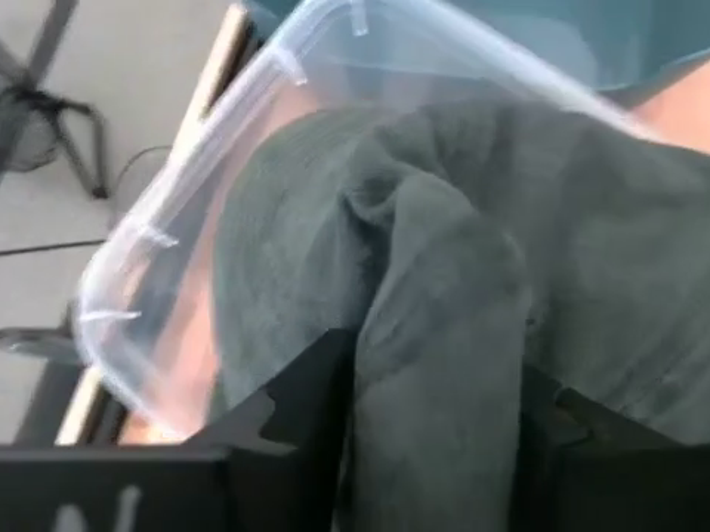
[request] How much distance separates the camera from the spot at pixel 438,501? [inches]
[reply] 2.8
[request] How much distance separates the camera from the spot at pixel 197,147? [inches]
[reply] 8.1
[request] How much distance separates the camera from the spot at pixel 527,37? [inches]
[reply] 13.3
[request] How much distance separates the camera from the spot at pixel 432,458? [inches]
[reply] 2.9
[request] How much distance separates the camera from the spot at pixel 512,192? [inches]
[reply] 5.3
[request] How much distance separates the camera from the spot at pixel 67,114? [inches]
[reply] 54.7
